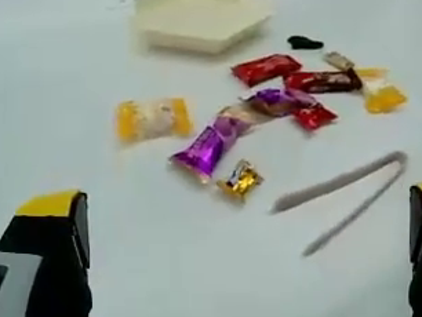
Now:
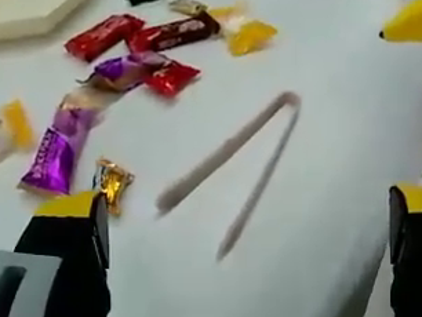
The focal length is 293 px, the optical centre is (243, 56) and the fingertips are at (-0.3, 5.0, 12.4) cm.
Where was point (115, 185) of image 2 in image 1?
[249, 180]
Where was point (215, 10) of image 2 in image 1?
[361, 70]
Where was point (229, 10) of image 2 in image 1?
[372, 73]
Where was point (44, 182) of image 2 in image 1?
[194, 162]
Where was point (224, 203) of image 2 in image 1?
[323, 219]
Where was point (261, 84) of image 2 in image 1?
[382, 139]
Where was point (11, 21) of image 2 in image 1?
[188, 35]
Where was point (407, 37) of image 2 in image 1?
out of view
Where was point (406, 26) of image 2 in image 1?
out of view
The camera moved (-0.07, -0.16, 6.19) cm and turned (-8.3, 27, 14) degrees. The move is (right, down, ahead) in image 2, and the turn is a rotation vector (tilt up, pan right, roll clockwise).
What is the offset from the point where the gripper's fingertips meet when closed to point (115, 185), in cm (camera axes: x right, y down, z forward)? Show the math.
Match in image 1: (249, 180)
Lens distortion: too large to triangulate
Depth ≈ 15.4 cm
Right of the camera ≈ -7.9 cm
Down from the camera ≈ 7.9 cm
From the fingertips = (right, down, depth) - fingertips = (-7.9, 7.9, 15.4) - (-0.3, 5.0, 12.4) = (-7.6, 2.9, 3.0) cm
Is that point where the fingertips would close? no
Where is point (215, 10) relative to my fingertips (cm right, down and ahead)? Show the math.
Match in image 1: (361, 70)
Lens distortion: small
Without the rotation = (361, 70) rotated by (8.3, -27, -14) degrees = (213, 17)
Parallax in y = 17 - 10 = 7 px, too small to triangulate
Depth ≈ 33.1 cm
Right of the camera = (x - centre x) × depth / focal length = (215 - 243) × 33.1 / 293 = -3.2 cm
Down from the camera = (y - centre y) × depth / focal length = (10 - 56) × 33.1 / 293 = -5.2 cm
From the fingertips = (right, down, depth) - fingertips = (-3.2, -5.2, 33.1) - (-0.3, 5.0, 12.4) = (-2.9, -10.2, 20.7) cm
Is that point where the fingertips would close? no
